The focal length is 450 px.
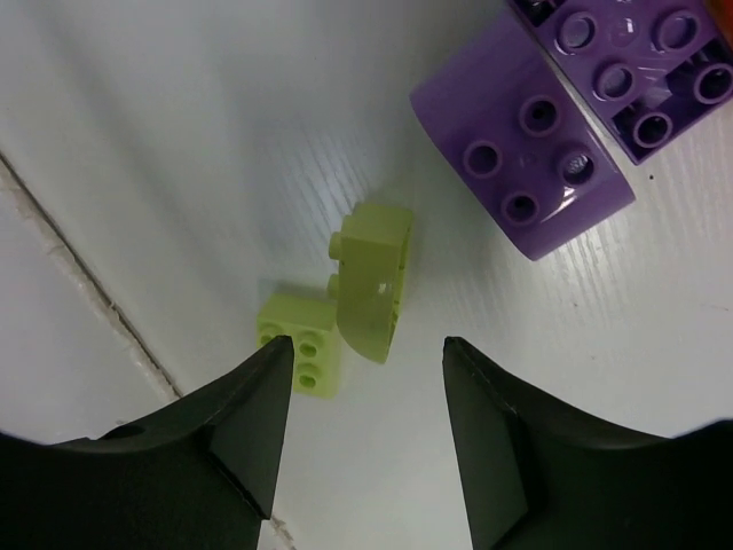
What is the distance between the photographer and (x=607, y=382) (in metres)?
0.18

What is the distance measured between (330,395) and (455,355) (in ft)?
0.29

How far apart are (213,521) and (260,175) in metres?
0.12

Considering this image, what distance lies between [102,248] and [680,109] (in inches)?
8.61

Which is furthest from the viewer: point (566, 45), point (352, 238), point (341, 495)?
point (341, 495)

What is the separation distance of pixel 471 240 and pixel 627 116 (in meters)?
0.06

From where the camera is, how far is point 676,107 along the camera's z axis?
117 millimetres

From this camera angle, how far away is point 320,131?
0.15m

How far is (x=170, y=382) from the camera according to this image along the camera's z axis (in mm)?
232

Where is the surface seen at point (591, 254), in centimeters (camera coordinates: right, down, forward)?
(7.6, -0.9, 15.8)

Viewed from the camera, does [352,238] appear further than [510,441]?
Yes

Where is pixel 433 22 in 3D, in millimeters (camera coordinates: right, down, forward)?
(18, -77, 133)

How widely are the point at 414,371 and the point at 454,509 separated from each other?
0.09m

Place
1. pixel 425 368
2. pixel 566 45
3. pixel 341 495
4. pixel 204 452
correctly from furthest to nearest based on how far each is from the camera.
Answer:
pixel 341 495 > pixel 425 368 > pixel 566 45 > pixel 204 452

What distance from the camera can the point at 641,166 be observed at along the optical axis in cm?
14.1

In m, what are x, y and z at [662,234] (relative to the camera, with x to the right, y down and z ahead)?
(0.097, -0.016, 0.150)

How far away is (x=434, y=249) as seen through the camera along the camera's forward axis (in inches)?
6.62

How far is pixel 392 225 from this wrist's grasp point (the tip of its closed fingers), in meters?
0.04

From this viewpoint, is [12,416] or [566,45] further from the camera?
[12,416]

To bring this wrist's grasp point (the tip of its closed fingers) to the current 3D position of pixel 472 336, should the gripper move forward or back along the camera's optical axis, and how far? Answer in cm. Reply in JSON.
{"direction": "forward", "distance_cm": 3.5}

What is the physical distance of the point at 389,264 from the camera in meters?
0.14

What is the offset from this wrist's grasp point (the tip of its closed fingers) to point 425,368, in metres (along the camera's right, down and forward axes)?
(0.025, 0.016, 0.047)

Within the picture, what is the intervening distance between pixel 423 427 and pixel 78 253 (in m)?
0.18

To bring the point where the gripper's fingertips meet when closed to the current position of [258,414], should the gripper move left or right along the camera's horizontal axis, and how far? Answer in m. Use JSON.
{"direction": "left", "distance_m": 0.024}

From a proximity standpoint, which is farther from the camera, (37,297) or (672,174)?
(37,297)

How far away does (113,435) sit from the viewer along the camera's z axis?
2.84 inches

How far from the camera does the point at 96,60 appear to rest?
158 mm
